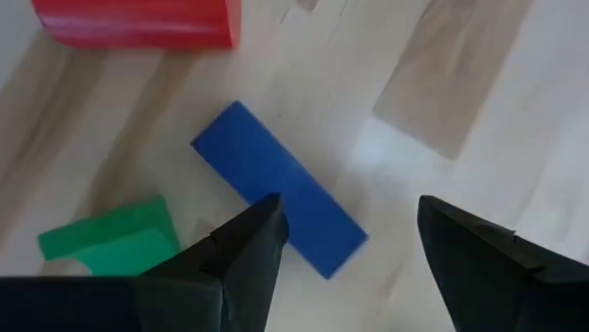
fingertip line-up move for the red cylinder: 8.1 cm to the left, 6.2 cm up
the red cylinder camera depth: 10.6 cm
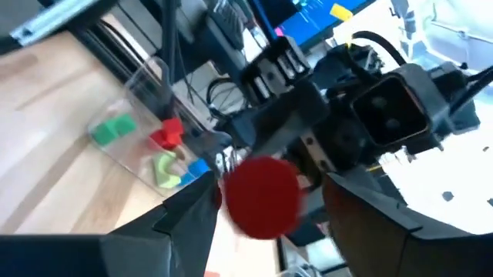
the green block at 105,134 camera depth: 36.9 cm
